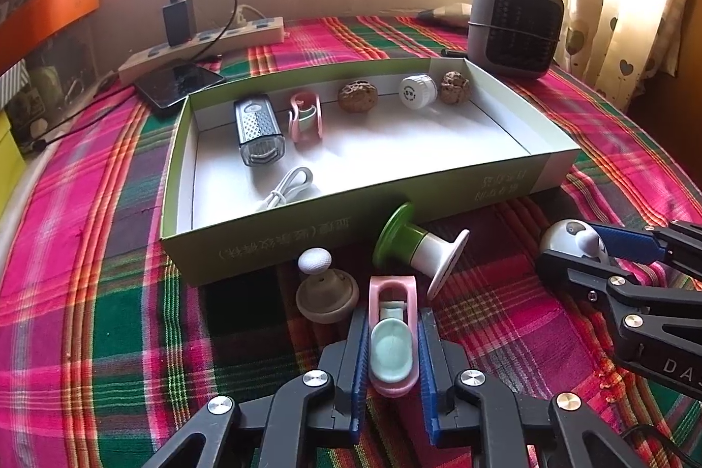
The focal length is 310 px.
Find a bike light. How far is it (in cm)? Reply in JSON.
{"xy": [256, 129], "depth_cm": 16.7}
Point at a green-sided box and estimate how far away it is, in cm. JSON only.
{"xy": [340, 228], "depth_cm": 13.6}
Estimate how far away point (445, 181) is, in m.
0.142
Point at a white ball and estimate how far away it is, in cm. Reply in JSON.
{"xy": [315, 260], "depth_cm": 11.1}
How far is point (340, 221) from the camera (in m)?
0.132
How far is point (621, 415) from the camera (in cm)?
10.5
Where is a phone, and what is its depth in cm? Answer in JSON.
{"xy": [178, 82], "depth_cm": 24.4}
